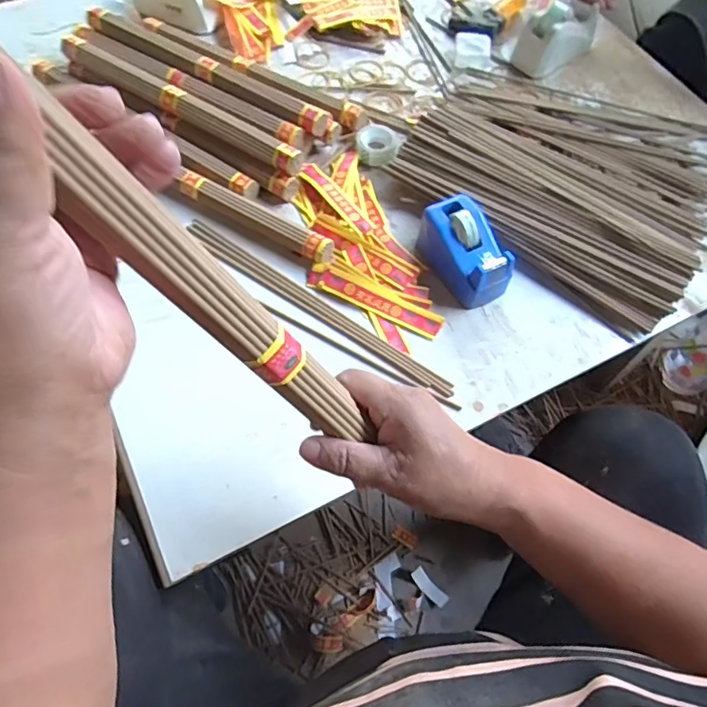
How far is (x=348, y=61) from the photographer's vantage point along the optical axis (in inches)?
26.38

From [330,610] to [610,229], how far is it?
63.3 centimetres

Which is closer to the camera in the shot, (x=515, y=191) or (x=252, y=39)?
(x=515, y=191)

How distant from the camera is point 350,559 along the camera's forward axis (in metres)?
0.79

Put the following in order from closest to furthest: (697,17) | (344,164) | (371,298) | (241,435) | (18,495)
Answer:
(18,495)
(241,435)
(371,298)
(344,164)
(697,17)

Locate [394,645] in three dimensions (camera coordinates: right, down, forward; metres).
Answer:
(0.031, 0.220, 0.375)

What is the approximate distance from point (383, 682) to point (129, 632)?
217 millimetres

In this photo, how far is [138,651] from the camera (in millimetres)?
347

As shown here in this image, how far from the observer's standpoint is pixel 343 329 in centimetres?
48.6

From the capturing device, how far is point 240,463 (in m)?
0.42

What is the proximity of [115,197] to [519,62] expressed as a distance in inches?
25.67

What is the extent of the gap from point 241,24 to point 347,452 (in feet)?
2.16

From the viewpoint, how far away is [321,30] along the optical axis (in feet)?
2.19

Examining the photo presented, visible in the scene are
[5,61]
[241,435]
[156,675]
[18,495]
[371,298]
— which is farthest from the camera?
[371,298]

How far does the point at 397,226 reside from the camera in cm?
54.6

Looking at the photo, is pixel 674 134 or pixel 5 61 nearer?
pixel 5 61

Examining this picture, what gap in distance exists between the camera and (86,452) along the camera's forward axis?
0.19 metres

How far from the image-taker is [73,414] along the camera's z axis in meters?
0.18

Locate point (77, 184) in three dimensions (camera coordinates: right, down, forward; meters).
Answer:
(-0.095, -0.058, 0.178)

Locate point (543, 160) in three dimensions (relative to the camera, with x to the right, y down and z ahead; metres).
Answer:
(0.212, -0.215, 0.570)

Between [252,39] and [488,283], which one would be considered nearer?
[488,283]

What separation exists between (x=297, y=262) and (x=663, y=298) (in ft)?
1.17

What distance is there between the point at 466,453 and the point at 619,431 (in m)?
0.23
